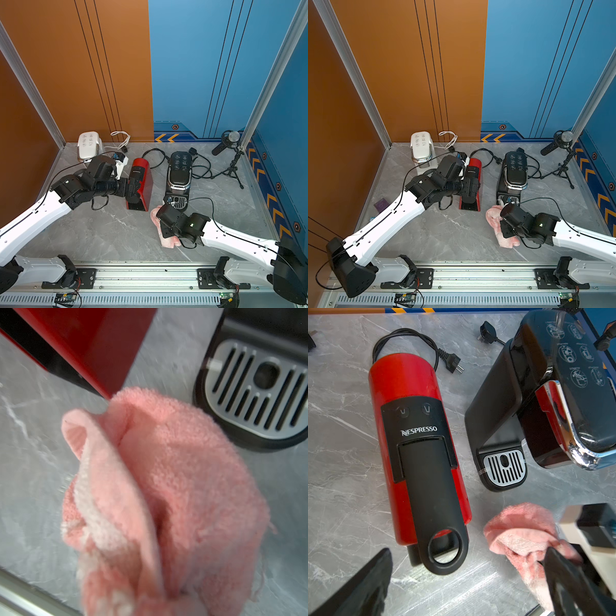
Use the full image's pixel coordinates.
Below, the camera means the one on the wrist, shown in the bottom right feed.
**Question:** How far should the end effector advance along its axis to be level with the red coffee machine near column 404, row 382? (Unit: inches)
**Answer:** Around 5.0in forward.

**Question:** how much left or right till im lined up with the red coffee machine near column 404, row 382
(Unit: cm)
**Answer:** Close to 6.6cm left.

